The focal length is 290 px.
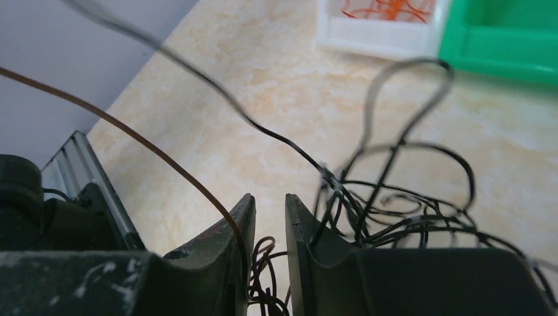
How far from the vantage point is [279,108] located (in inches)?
12.44

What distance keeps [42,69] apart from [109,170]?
24.9 cm

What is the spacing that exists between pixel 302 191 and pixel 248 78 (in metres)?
0.190

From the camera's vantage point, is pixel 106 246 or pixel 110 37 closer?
pixel 106 246

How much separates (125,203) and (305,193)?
266mm

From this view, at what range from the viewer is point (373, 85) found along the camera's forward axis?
267 millimetres

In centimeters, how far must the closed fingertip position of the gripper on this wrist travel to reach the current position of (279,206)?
11.1

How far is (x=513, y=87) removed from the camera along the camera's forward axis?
204 millimetres

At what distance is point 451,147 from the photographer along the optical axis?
20.7 centimetres

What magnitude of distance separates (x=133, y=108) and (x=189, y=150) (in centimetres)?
21.3

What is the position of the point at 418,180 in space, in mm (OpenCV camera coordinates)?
(102, 15, 208)

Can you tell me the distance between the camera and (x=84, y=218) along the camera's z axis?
0.346m

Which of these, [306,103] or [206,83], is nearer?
[306,103]

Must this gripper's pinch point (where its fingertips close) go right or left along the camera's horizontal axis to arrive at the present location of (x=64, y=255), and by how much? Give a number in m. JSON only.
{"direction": "left", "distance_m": 0.021}

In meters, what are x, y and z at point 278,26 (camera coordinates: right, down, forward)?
(-0.001, -0.184, 0.391)

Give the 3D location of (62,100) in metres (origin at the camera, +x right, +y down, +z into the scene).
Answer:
(-0.420, -0.115, 0.544)

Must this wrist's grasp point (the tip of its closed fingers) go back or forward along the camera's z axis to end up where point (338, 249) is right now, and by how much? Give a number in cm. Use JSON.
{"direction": "back", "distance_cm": 7.2}

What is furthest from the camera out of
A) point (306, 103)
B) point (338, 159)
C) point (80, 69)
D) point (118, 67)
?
point (118, 67)

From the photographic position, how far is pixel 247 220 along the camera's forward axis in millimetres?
121

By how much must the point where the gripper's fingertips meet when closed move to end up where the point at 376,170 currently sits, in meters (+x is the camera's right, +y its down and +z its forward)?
(0.081, -0.012, 0.078)

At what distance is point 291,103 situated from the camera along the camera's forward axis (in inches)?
12.24

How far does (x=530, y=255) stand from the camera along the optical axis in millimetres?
159

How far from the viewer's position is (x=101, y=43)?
1.785 ft

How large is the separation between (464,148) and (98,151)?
21.00 inches

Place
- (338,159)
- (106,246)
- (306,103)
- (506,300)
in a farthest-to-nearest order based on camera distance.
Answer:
1. (106,246)
2. (306,103)
3. (338,159)
4. (506,300)

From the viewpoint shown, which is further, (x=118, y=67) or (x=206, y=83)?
(x=118, y=67)

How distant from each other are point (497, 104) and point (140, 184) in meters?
0.397
